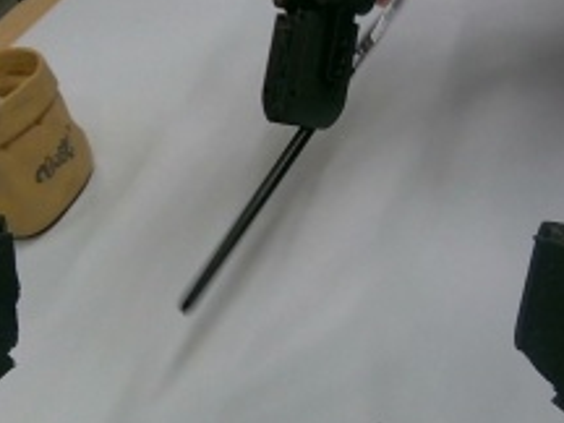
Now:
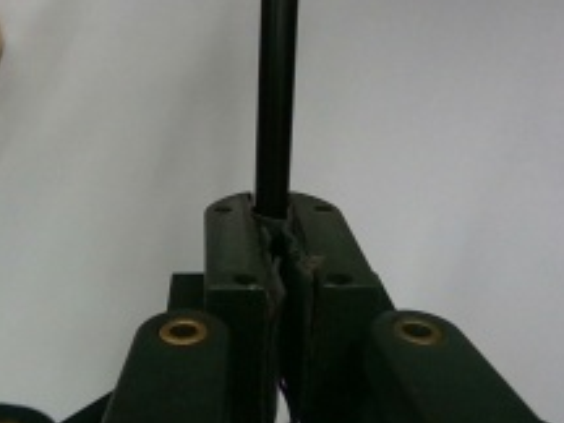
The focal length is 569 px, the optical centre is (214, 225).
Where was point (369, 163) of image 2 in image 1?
[362, 250]
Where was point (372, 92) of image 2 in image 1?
[367, 200]
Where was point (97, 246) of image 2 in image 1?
[154, 308]
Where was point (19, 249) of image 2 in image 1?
[95, 309]
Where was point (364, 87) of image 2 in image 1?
[362, 196]
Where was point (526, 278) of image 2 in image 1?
[480, 333]
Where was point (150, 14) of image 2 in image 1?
[204, 145]
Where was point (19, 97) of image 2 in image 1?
[103, 203]
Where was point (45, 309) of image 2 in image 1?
[111, 351]
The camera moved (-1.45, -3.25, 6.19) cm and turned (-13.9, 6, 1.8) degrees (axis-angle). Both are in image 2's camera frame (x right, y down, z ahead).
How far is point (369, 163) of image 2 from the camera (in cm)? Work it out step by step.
Same point in image 1: (362, 250)
Lens distortion: small
With the camera's turn undone = (362, 250) rotated by (13.9, -6, -1.8) degrees = (300, 108)
Parallax in x = 300 - 369 = -69 px
Pixels from centre = 300 - 214 = 86 px
Depth = (focal length * move right - pixels from centre * move ahead) / parallax = (569 * (-1.45) - 86 * 6.19) / (-69) = (-825.05 - 532.34) / (-69) = -1357.39 / (-69) = 19.7 cm
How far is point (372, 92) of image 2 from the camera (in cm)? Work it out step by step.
Same point in image 1: (367, 200)
Lens distortion: small
With the camera's turn undone = (367, 200) rotated by (13.9, -6, -1.8) degrees = (306, 55)
Parallax in x = 306 - 372 = -66 px
Pixels from centre = 306 - 214 = 92 px
Depth = (focal length * move right - pixels from centre * move ahead) / parallax = (569 * (-1.45) - 92 * 6.19) / (-66) = (-825.05 - 569.48) / (-66) = -1394.53 / (-66) = 21.1 cm
